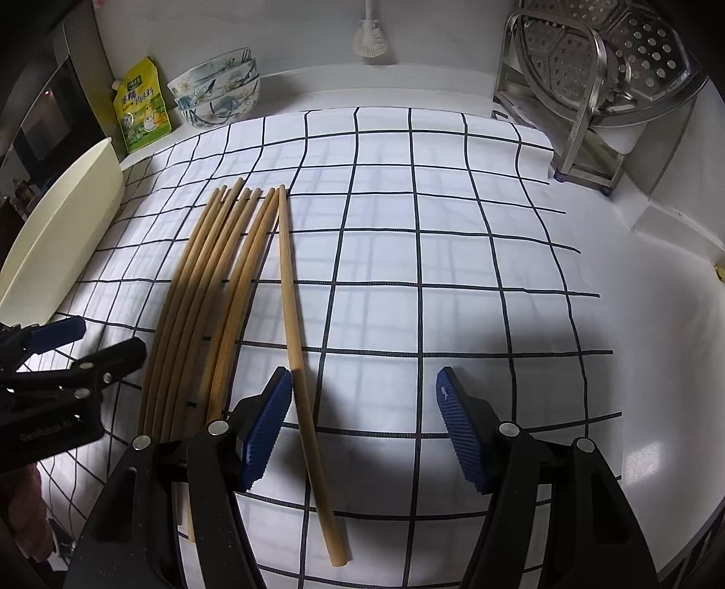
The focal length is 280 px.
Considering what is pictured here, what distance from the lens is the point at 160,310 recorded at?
153mm

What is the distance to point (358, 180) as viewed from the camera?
0.198 meters

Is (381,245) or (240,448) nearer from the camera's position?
(240,448)

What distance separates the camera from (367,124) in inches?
8.08

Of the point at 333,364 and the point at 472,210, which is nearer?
the point at 333,364

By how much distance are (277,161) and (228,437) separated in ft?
0.759

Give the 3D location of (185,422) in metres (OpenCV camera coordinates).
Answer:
(-0.096, 0.060, 0.117)

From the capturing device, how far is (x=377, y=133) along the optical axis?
20.8cm

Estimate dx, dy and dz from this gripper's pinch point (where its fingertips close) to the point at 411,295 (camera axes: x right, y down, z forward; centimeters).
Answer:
(2.4, -4.4, 1.8)

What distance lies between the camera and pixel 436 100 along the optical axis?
0.289 metres

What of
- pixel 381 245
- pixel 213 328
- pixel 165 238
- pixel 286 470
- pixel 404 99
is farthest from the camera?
pixel 404 99

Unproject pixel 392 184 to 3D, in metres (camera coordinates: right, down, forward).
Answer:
(0.021, -0.093, 0.192)

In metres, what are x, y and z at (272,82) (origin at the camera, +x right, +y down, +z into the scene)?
(-0.140, -0.346, 0.304)

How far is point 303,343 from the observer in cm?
13.9

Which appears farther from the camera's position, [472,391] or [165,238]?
[165,238]

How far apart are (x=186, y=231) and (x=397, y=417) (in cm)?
20.6

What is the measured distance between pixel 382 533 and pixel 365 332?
0.322 feet

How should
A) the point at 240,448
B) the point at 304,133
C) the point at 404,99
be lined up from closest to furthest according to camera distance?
the point at 240,448 → the point at 304,133 → the point at 404,99

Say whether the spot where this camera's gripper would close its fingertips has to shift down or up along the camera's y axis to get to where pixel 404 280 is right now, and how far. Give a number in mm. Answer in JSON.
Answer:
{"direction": "up", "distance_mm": 52}

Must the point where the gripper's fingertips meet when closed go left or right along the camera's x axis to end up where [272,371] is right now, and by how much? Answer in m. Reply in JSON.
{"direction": "left", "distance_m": 0.047}

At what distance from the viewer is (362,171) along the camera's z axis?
0.203 m

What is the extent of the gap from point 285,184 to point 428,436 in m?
0.202

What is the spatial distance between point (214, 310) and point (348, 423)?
10.1cm

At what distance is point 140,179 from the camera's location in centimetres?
24.5

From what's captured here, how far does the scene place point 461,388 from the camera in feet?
0.326

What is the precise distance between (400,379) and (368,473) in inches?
1.83

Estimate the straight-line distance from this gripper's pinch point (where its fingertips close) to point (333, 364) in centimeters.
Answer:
1.9
